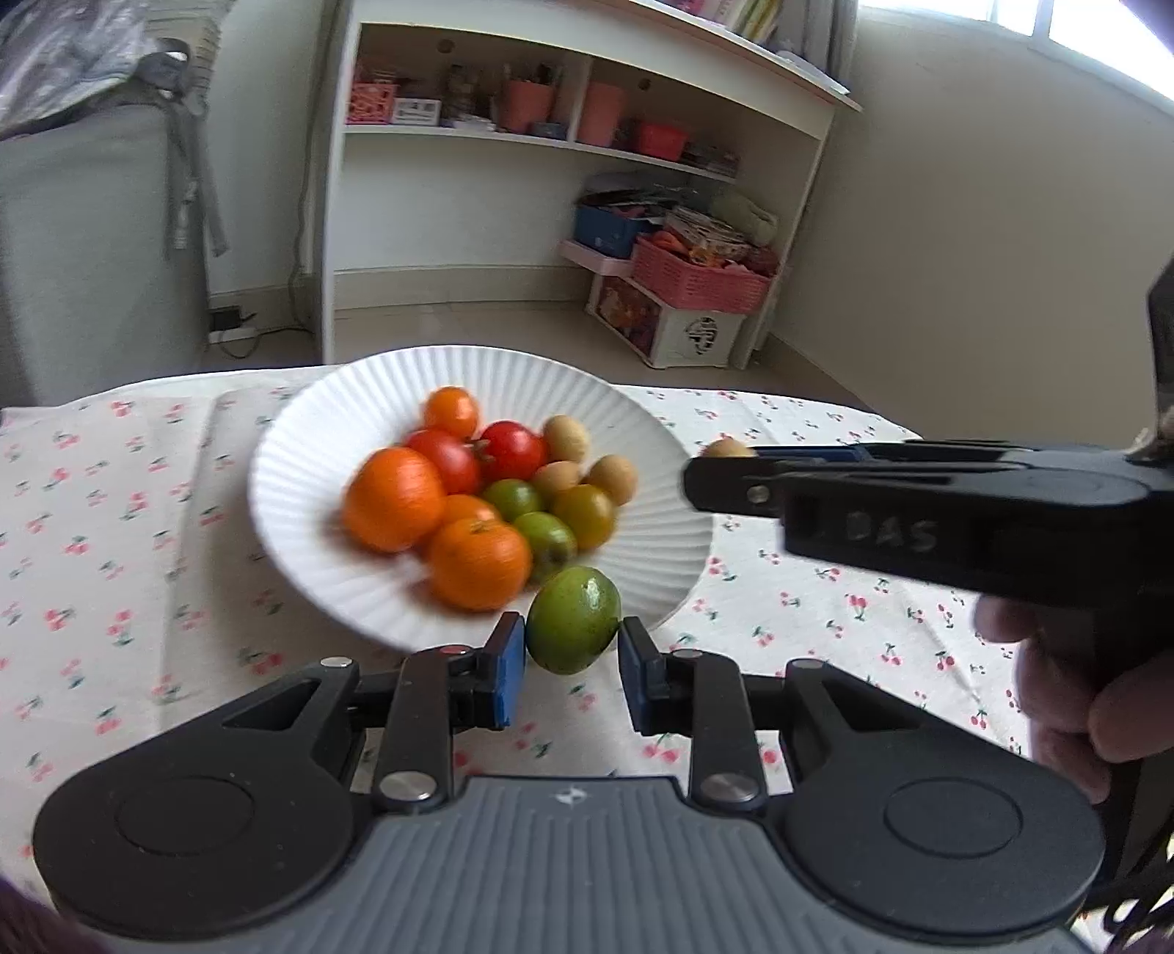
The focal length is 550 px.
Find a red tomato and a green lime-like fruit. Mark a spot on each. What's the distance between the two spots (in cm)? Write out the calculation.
Red tomato: pixel (450, 455), depth ≈ 24.1 cm
Green lime-like fruit: pixel (572, 621), depth ≈ 14.4 cm
Gap across the image ≈ 7.6 cm
Depth gap = 24.1 - 14.4 = 9.7 cm
Distance = √(gap across the image² + depth gap²) = √(7.6² + 9.7²) = 12.3 cm
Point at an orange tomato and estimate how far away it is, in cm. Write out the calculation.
Position in the image: (393, 505)
Edges: (360, 542), (428, 461)
Size in the image = √((428 - 360)² + (542 - 461)²) = 106 px
Actual size ≈ 4.2 cm
Distance = focal length · actual size / size in the image = 550 · 4.2 / 106 = 21.8 cm
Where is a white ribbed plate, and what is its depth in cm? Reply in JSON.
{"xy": [360, 409], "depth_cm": 26.7}
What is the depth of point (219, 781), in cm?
5.3
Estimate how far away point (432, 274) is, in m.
1.20
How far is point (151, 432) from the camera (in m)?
0.26
